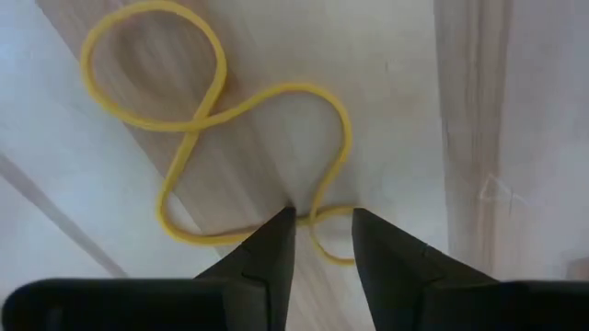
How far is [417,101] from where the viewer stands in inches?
3.42

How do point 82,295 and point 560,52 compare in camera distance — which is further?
point 560,52

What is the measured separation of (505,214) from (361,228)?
0.223 ft

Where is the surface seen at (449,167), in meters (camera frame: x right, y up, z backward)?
(0.053, 0.000, -0.102)

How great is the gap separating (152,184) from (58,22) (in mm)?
47

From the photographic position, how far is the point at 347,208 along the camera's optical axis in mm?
107

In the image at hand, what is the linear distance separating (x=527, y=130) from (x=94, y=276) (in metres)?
0.164

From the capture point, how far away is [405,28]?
7.5 centimetres

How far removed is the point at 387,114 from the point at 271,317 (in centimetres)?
6.3

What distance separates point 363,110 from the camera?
8.7cm

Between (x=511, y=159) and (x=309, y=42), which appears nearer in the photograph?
(x=309, y=42)

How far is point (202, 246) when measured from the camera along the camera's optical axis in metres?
0.111

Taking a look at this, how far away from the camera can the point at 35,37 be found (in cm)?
6.8

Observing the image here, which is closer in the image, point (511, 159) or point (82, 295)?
point (82, 295)

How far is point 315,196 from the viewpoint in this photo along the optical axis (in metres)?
0.103

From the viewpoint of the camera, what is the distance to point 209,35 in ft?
0.234

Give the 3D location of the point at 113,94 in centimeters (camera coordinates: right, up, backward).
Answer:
(-4.7, 1.9, -7.7)
